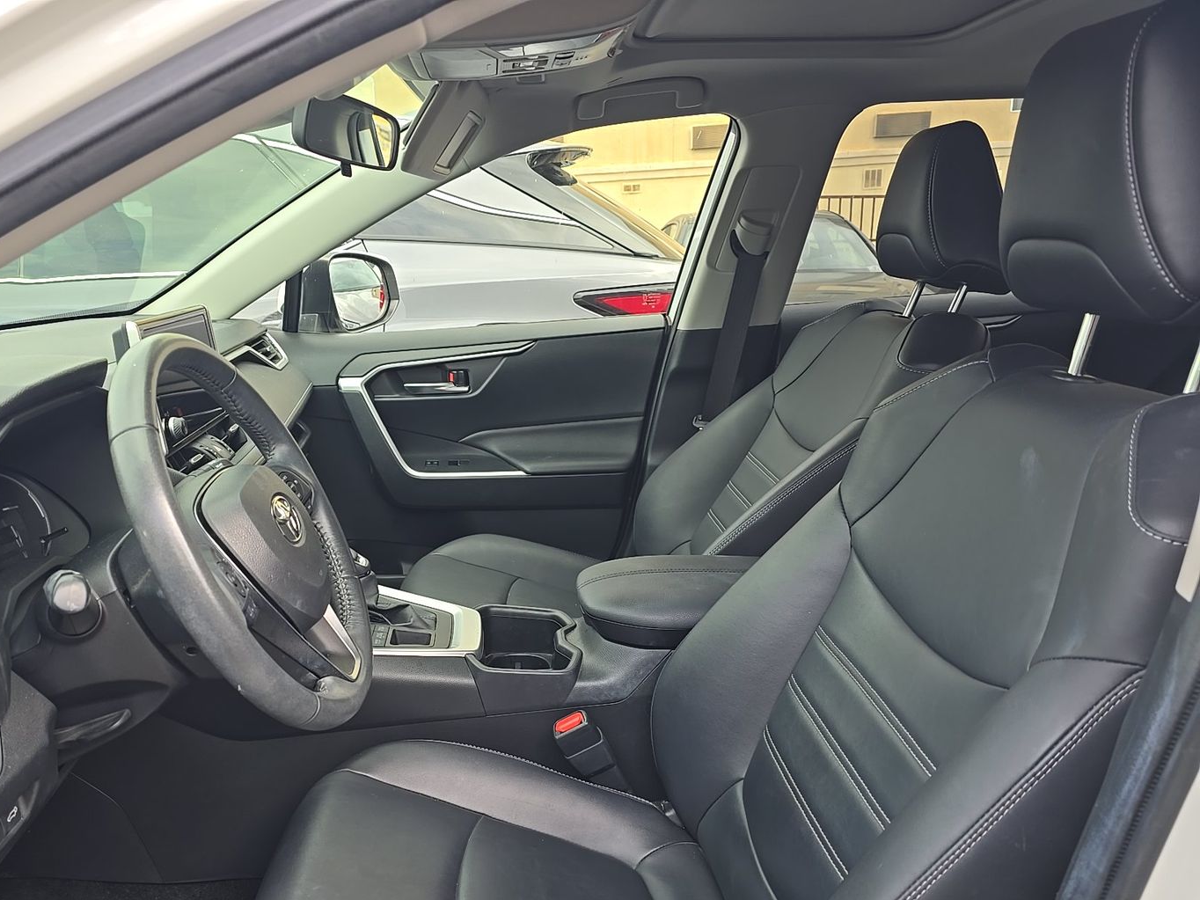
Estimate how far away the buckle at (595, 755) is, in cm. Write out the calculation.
Edge pixels: (579, 710), (619, 790)
Physical size ≈ 11.2 cm
Size in pixels = √((619 - 579)² + (790 - 710)²) = 89 px
Focal length ≈ 940 px
Distance = focal length × physical size / size in pixels = 940 × 11.2 / 89 = 118.3 cm
